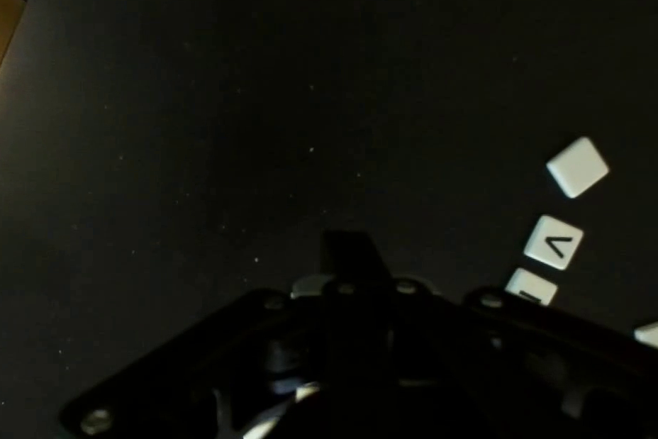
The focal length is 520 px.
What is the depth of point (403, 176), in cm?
21.2
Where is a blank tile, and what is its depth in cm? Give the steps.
Position in the image: (578, 168)
Endpoints: (558, 182), (598, 152)
Apparent size = √((598 − 558)² + (182 − 152)²) = 50 px
Physical size ≈ 2.0 cm
Distance from the camera = focal length × physical size ÷ apparent size = 520 × 2.0 ÷ 50 = 20.8 cm
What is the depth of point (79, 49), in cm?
19.5
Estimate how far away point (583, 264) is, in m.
0.224
